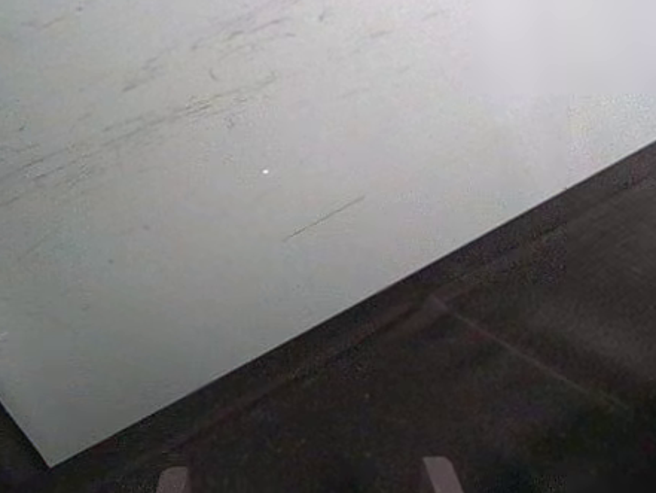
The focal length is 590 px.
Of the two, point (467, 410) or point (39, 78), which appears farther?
point (39, 78)

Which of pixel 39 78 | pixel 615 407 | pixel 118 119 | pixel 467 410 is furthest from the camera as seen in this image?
pixel 118 119

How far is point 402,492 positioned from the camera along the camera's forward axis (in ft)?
0.986

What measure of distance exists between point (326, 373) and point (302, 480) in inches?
3.40

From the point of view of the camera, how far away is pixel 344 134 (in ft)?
2.460

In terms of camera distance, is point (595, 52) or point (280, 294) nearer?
point (280, 294)

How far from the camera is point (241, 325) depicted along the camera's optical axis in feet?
2.528

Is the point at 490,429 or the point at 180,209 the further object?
the point at 180,209

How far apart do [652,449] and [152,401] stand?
0.612 meters

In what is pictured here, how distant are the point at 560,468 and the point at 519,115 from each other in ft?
2.139

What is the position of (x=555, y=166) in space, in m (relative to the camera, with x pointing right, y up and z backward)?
(0.340, 0.121, -0.907)

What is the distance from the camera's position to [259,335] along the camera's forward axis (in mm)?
787

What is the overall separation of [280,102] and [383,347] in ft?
1.305

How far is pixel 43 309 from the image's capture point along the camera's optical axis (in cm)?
66.3

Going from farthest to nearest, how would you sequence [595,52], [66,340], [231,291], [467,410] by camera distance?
1. [595,52]
2. [231,291]
3. [66,340]
4. [467,410]

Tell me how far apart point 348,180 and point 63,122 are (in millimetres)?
353

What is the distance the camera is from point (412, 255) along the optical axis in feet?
2.782

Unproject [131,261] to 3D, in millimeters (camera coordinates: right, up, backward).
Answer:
(-235, -18, -687)

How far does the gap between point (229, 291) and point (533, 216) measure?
404mm

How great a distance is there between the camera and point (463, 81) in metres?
0.796

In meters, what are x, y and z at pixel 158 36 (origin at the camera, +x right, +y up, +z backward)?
(-0.185, 0.229, -0.627)

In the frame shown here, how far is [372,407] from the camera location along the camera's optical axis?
1.174ft

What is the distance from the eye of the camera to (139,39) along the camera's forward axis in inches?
24.38
